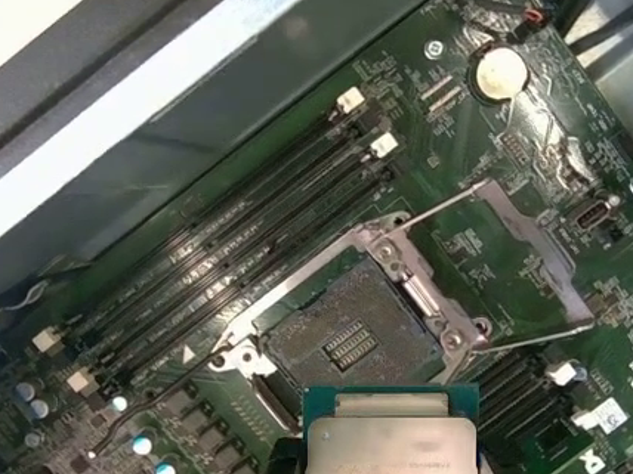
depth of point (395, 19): 8.8 inches
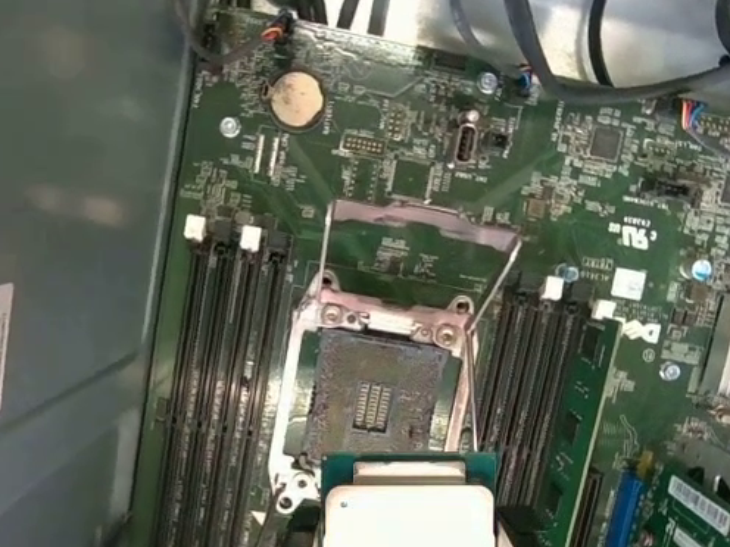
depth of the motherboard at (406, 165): 9.2 inches
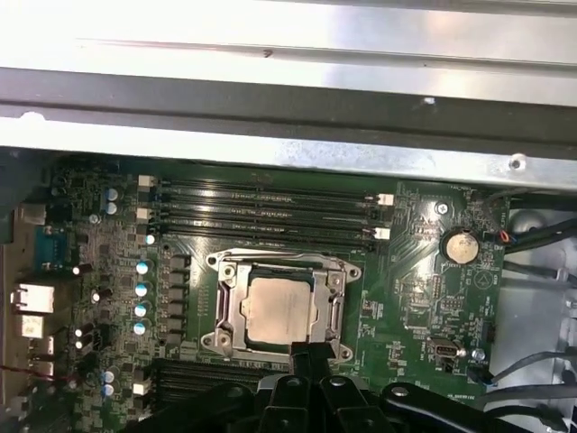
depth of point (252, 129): 3.3 inches
